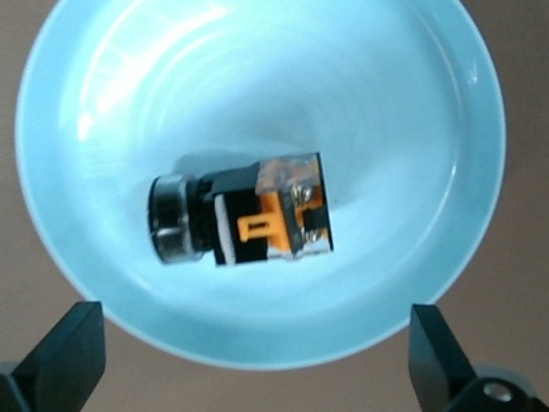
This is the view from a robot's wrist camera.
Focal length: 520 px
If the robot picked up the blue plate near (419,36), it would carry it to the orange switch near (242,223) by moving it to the left in the frame.
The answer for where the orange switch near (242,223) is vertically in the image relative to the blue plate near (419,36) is down.
